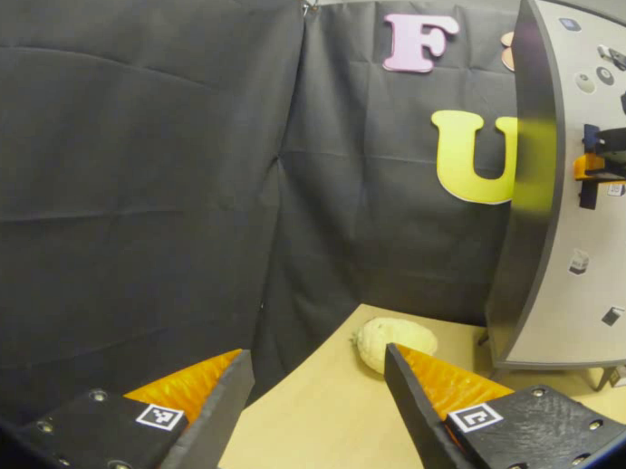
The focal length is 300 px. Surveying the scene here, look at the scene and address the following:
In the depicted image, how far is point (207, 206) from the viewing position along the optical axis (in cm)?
76.3

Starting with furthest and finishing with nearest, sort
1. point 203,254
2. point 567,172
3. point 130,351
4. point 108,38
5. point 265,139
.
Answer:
point 265,139 → point 203,254 → point 130,351 → point 108,38 → point 567,172

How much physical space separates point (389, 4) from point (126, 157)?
117.2cm

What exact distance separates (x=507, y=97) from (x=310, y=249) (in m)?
0.941

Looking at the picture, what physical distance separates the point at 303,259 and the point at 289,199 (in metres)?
0.255

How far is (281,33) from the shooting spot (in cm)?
83.7

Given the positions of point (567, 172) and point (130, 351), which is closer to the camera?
point (567, 172)

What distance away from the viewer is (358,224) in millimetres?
960

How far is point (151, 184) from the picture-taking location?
594 millimetres

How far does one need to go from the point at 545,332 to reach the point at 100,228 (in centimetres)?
90.1

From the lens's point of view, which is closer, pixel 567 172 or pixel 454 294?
pixel 567 172

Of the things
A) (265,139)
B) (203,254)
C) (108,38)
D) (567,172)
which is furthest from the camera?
(265,139)

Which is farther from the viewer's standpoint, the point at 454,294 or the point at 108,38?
the point at 454,294

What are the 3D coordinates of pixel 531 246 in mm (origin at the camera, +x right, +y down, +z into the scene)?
(394, 36, 417)

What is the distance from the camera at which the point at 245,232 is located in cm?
91.1

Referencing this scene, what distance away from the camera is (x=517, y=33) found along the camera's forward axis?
0.407 m

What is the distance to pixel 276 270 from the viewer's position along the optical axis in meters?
1.102

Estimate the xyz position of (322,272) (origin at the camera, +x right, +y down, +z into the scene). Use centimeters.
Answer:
(3.3, 15.7, 105.2)

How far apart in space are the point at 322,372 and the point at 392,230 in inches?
20.99

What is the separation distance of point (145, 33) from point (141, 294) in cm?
71.5

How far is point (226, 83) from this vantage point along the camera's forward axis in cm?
70.3

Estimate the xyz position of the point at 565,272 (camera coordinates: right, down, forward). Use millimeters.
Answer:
(405, 82, 331)

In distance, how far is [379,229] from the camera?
36.18 inches
